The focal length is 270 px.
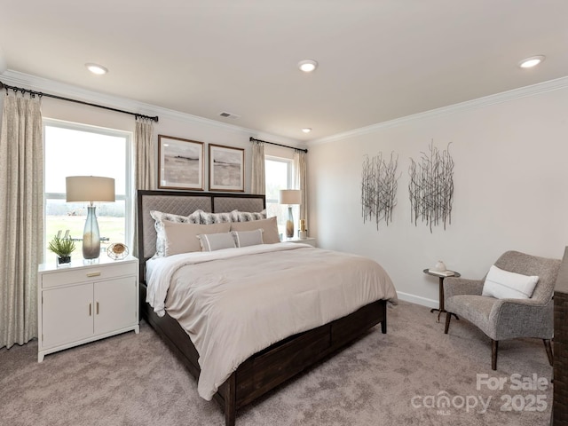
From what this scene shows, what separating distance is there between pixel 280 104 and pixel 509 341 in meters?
3.66

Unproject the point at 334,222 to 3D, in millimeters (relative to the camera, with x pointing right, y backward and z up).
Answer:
(920, -4949, -171)

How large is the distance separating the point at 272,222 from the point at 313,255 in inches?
43.4

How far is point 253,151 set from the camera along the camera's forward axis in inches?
180

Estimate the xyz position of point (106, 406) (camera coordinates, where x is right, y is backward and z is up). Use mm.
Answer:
(-1212, -1838, -1321)

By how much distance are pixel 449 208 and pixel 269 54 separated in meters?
2.92

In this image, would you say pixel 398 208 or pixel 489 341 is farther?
pixel 398 208

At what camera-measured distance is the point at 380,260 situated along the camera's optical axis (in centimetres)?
430

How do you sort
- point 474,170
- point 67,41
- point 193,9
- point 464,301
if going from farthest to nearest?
1. point 474,170
2. point 464,301
3. point 67,41
4. point 193,9

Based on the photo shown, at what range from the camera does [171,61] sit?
243 cm

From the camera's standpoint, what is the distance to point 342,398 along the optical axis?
1.94m

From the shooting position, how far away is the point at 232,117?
3965 mm

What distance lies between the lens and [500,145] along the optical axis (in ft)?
10.3

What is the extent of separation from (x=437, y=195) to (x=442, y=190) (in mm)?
96

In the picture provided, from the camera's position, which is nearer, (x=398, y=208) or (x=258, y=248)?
(x=258, y=248)

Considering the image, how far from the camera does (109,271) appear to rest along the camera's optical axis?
8.96 ft

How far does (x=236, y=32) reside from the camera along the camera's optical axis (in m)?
2.01

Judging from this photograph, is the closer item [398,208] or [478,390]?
[478,390]

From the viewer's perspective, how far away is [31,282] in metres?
2.70

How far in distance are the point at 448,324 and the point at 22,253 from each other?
4419 millimetres

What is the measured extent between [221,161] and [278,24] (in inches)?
101

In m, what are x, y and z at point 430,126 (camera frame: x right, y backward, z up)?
(2.01, -3.69, 1.18)

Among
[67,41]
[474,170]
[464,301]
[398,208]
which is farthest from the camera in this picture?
[398,208]
